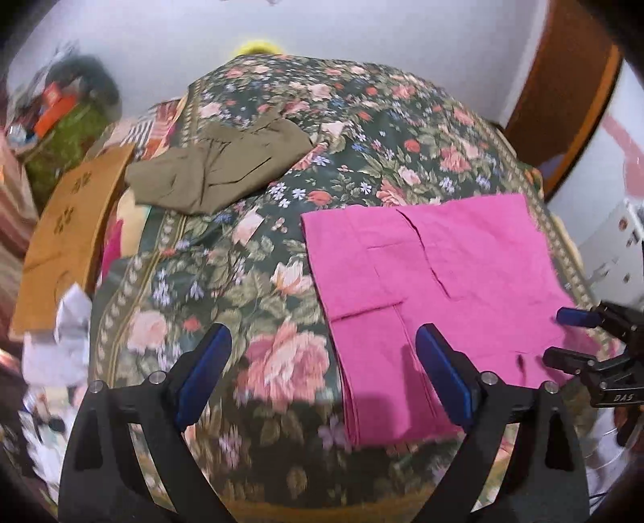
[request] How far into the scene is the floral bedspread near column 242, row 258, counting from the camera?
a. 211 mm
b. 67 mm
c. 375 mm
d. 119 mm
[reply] a
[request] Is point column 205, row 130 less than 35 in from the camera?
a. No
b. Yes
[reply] b
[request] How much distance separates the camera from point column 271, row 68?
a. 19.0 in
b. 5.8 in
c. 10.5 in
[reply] a
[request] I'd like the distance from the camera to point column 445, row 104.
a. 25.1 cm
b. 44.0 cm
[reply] b
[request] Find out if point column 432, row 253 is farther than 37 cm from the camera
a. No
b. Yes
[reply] a
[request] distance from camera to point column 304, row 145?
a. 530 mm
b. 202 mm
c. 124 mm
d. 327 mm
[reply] d
